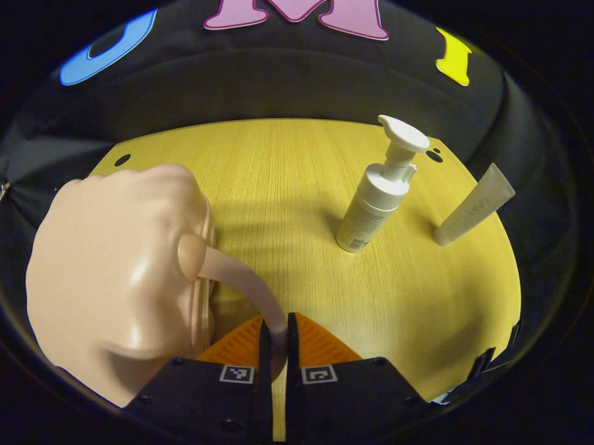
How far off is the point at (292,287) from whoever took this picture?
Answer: about 24.0 centimetres
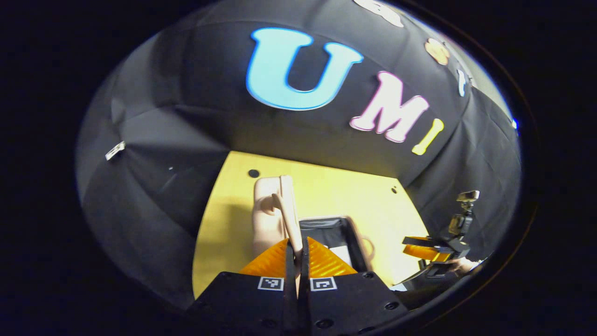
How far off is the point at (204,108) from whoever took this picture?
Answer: about 42.2 centimetres
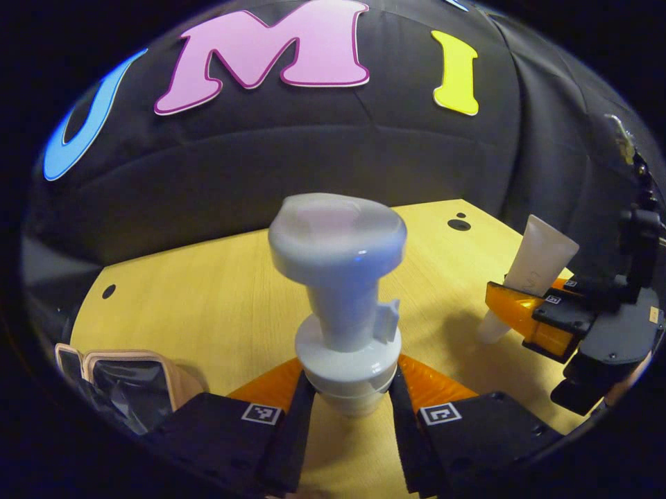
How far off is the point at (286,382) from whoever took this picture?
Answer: about 9.6 centimetres
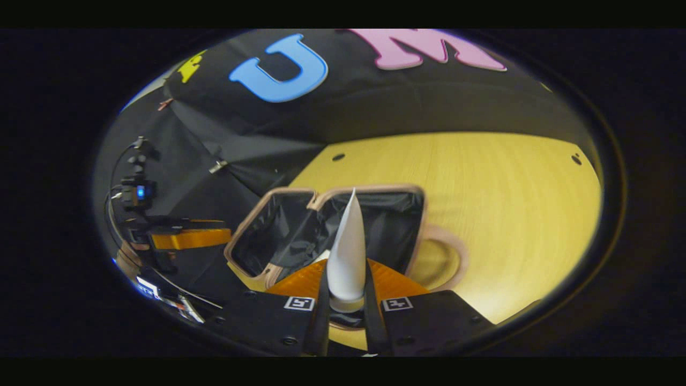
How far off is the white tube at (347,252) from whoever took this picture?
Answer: about 11.1 centimetres
